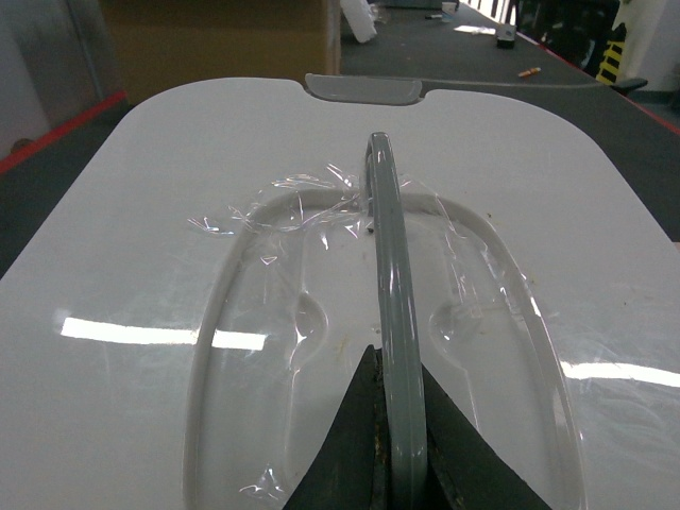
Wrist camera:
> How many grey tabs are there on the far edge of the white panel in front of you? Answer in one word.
One
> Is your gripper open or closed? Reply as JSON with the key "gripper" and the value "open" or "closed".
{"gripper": "closed"}
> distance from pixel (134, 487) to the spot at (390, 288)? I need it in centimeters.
approx. 7.8 cm
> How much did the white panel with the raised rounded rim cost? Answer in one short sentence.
I can't tell what it cost from this photo.
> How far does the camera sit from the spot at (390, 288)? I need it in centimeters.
approx. 8.5 cm
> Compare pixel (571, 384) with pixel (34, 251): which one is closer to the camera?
pixel (571, 384)
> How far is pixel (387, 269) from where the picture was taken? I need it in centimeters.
approx. 8.7 cm
